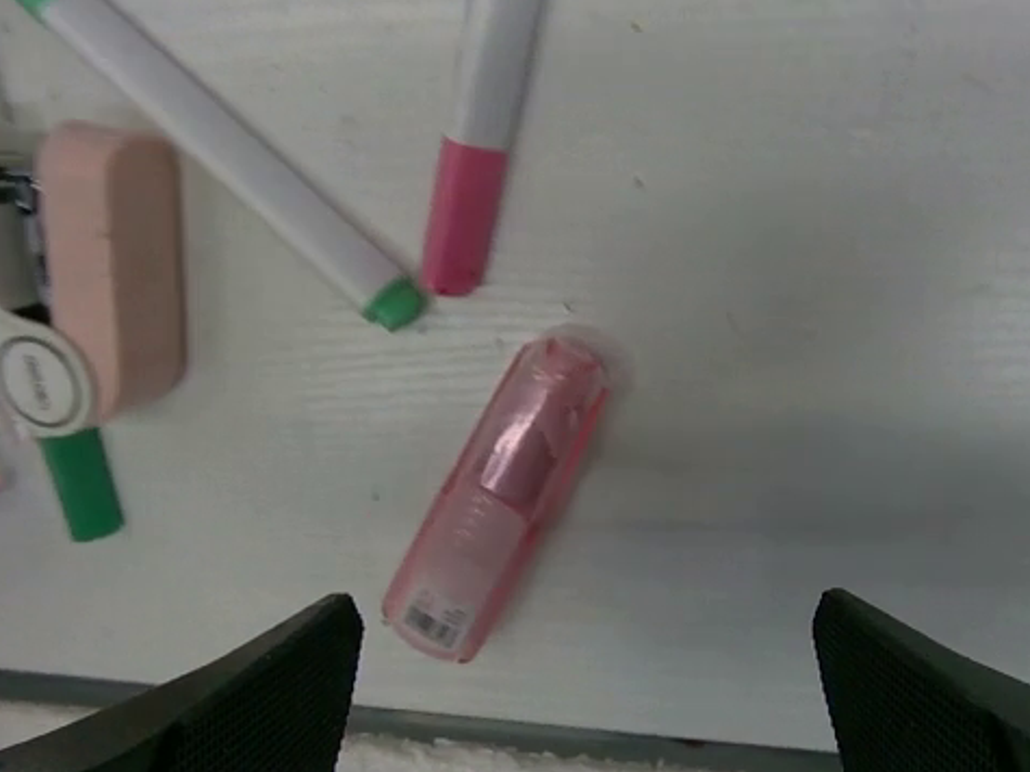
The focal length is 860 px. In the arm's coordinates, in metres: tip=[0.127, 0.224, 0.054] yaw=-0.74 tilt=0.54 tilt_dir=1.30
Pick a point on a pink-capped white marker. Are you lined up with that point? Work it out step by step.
Pink-capped white marker: pixel (499, 22)
Where the gripper would land: (643, 502)
Offset right in the image ~ -0.026 m
Offset up in the image ~ 0.094 m
Image right, in the arm's axes = (cos(yaw), sin(yaw)) = (cos(-0.74), sin(-0.74)) = (0.738, -0.674)
Image up, in the arm's axes = (-sin(yaw), cos(yaw)) = (0.674, 0.738)
Move = offset right * image right + offset up * image up = -0.026 * (0.738, -0.674) + 0.094 * (0.674, 0.738) = (0.044, 0.087) m
Target = tip + move = (0.127, 0.224) + (0.044, 0.087) = (0.171, 0.311) m
Length of the move = sqrt(0.044**2 + 0.087**2) = 0.097 m
Lined up (within 0.02 m)? 0.097 >= 0.02, so no
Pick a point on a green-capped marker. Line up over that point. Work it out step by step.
Green-capped marker: pixel (81, 471)
Where the gripper would land: (643, 502)
Offset right in the image ~ -0.144 m
Offset up in the image ~ -0.004 m
Image right, in the arm's axes = (cos(yaw), sin(yaw)) = (cos(-0.74), sin(-0.74)) = (0.738, -0.674)
Image up, in the arm's axes = (-sin(yaw), cos(yaw)) = (0.674, 0.738)
Move = offset right * image right + offset up * image up = -0.144 * (0.738, -0.674) + (-0.004) * (0.674, 0.738) = (-0.109, 0.094) m
Target = tip + move = (0.127, 0.224) + (-0.109, 0.094) = (0.018, 0.318) m
Length of the move = sqrt((-0.109)**2 + 0.094**2) = 0.144 m
Lined up to begin with (within 0.02 m)? 0.144 >= 0.02, so no
